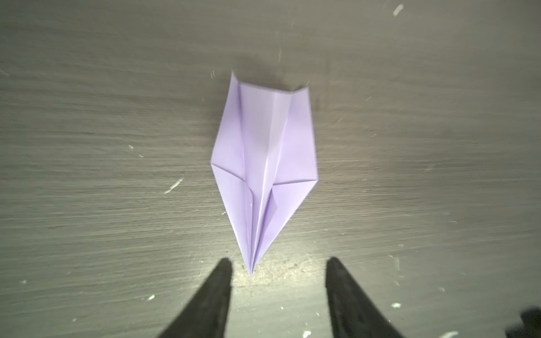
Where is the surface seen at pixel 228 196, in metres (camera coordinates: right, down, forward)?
(-0.051, 0.035, 0.204)

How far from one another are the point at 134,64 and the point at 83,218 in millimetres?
156

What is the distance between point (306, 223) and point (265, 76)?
0.578 feet

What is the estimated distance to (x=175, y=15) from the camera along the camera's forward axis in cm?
20.3

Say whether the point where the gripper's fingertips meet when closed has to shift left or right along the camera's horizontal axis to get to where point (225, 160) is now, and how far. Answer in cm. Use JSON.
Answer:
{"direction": "left", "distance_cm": 5.0}

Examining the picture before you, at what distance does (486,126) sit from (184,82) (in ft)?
1.43

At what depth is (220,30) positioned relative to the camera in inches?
8.36

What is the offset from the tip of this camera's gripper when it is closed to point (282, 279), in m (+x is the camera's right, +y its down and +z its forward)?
(0.008, 0.086, 0.142)

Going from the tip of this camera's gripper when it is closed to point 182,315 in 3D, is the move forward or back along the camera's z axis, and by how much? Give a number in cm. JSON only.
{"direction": "back", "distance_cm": 3.4}

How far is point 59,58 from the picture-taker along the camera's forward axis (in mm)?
184

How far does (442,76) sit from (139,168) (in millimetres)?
411

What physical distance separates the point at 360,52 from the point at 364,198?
180 millimetres

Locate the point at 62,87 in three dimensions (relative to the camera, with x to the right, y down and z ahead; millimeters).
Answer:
(-210, -68, 185)

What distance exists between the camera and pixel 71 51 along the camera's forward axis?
0.19 metres

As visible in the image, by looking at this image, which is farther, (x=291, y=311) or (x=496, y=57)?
(x=496, y=57)

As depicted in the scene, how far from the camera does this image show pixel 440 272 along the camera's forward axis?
284 millimetres

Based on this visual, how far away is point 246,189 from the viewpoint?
202 millimetres

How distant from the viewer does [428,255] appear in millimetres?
279

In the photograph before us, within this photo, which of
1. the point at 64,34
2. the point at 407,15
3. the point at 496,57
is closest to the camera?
the point at 64,34

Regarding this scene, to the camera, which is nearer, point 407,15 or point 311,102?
point 311,102

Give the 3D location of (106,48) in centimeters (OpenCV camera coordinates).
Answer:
(-17.3, -10.7, 19.1)

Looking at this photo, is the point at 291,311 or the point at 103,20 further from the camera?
the point at 291,311

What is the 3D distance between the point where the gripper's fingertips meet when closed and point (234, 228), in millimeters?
121

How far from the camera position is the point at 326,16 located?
0.776 feet

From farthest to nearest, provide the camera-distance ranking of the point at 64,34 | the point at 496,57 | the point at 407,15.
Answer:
the point at 496,57 > the point at 407,15 > the point at 64,34

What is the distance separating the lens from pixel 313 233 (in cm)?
24.2

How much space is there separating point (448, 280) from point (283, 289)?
25.8 cm
